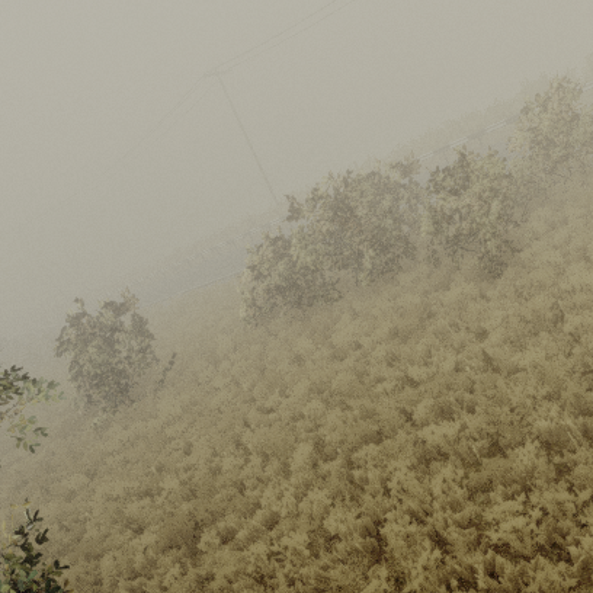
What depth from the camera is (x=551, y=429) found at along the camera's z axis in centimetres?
596

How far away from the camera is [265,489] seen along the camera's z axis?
26.3 ft

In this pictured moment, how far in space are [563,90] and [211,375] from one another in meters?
12.7

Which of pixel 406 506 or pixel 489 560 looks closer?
pixel 489 560

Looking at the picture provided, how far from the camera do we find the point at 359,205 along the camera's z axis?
46.8 feet

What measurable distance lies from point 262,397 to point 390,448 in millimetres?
5215

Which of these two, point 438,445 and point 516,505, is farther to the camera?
point 438,445

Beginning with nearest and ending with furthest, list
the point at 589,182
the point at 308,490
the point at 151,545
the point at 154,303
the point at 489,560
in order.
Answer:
the point at 489,560 → the point at 308,490 → the point at 151,545 → the point at 589,182 → the point at 154,303

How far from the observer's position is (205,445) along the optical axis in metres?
10.5

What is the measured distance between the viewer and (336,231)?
47.8ft

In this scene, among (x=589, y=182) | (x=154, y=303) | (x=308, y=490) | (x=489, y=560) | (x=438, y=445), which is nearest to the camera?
(x=489, y=560)

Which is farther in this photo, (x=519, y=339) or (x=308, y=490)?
(x=519, y=339)

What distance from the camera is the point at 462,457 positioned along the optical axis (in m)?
6.51

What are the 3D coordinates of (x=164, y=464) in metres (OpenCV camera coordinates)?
(-3.08, 4.02, 10.87)

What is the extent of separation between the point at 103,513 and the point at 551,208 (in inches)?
556

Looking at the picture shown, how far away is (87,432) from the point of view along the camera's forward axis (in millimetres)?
14409

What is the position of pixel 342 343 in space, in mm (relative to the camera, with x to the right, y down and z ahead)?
(1199, 1251, 11733)

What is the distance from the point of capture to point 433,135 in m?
29.2

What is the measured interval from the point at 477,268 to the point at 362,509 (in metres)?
7.37

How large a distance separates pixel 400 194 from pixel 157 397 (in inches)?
414

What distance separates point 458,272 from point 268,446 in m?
6.58

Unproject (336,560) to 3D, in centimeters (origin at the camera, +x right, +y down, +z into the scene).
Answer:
(54, 360, 588)

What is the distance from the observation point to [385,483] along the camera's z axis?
22.3 feet
